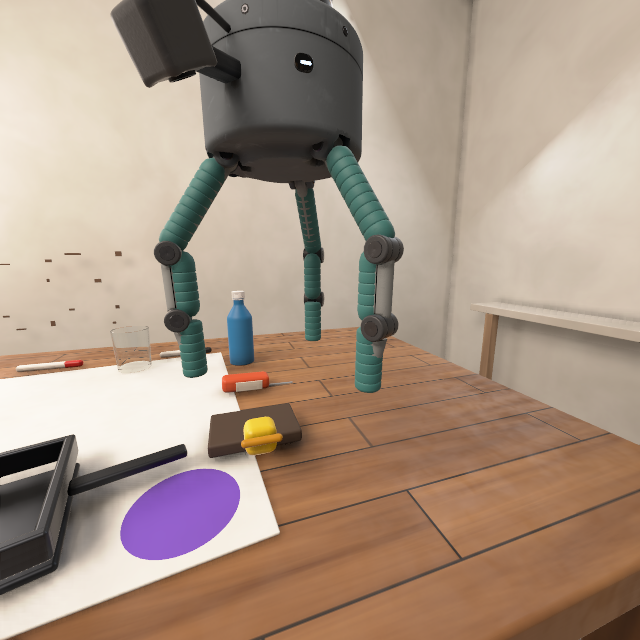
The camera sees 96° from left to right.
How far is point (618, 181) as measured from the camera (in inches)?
47.14

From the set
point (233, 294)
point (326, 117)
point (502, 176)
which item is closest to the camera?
point (326, 117)

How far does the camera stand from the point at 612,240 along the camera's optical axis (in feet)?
4.03

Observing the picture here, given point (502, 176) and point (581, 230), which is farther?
point (502, 176)

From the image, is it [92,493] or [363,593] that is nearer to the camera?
[363,593]

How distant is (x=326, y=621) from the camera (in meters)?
0.20

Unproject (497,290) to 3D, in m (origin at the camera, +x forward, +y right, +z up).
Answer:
(1.768, 1.087, 0.181)

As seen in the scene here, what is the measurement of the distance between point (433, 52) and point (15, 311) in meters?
2.73

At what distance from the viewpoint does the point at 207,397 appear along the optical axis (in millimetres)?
536

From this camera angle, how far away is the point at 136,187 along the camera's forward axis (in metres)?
1.45

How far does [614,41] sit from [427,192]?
0.94 metres

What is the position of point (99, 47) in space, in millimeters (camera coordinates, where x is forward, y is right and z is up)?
(1308, -998, 1234)

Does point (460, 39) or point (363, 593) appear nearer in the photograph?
point (363, 593)

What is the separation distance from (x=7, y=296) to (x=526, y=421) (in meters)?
2.04

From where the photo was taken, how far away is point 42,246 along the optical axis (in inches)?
54.19

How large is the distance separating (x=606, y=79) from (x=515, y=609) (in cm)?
190.2

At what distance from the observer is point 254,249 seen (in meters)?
1.67

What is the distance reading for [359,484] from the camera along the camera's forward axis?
32.7 cm

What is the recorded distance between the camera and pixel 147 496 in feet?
1.01

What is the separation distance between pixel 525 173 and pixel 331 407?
178.8 cm

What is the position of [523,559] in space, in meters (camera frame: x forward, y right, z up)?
(0.244, 0.172, -0.202)

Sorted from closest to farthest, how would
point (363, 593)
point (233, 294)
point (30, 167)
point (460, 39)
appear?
point (363, 593)
point (233, 294)
point (30, 167)
point (460, 39)

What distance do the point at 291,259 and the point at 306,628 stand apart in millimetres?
1662
